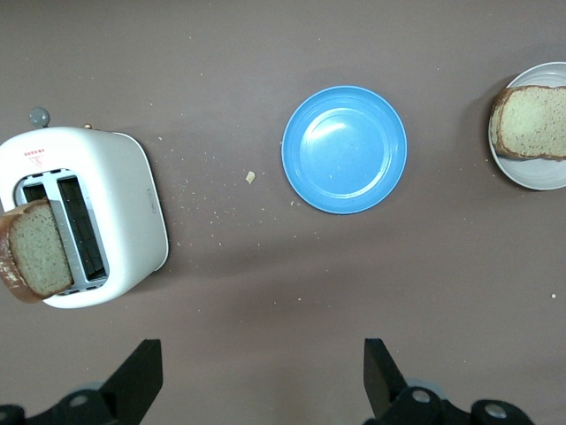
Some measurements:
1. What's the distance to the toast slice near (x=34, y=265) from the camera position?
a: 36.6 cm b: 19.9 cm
a
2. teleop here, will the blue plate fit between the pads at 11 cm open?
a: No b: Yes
a
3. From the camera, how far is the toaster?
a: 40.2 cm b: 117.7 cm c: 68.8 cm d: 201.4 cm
a
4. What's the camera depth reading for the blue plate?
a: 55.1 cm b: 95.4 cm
a
